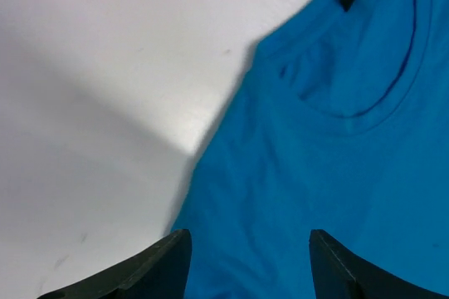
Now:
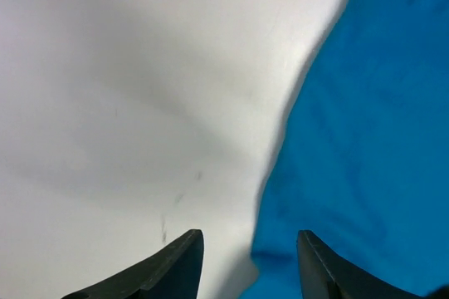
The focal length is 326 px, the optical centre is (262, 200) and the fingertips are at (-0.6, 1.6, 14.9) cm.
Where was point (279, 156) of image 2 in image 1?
[181, 209]
